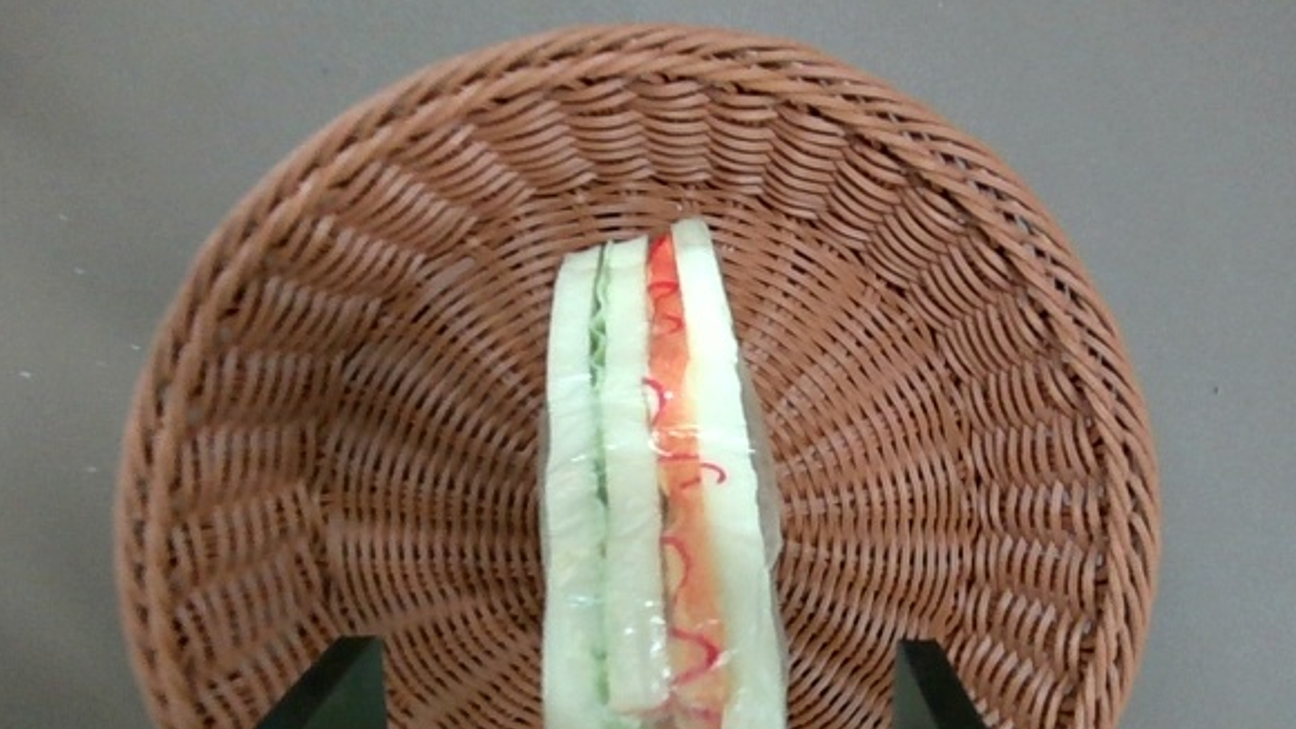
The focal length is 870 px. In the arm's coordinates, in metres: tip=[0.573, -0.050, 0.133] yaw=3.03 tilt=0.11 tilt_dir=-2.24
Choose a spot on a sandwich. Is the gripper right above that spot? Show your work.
Sandwich: at (658, 524)
Going straight down, the gripper lands at: (646, 630)
Gap right in the picture ≈ 0.003 m
Gap up in the picture ≈ 0.018 m
Picture right, in the arm's axes = (cos(yaw), sin(yaw)) = (cos(3.03), sin(3.03)) = (-0.994, 0.111)
Picture up, in the arm's axes = (-sin(yaw), cos(yaw)) = (-0.111, -0.994)
Move = gap right × picture right + gap up × picture up = 0.003 × (-0.994, 0.111) + 0.018 × (-0.111, -0.994) = (-0.005, -0.018) m
Target = tip + move = (0.573, -0.050) + (-0.005, -0.018) = (0.568, -0.068) m
Length of the move = √((-0.005)² + (-0.018)²) = 0.019 m
Lined up (within 0.02 m)? 0.019 < 0.02, so yes
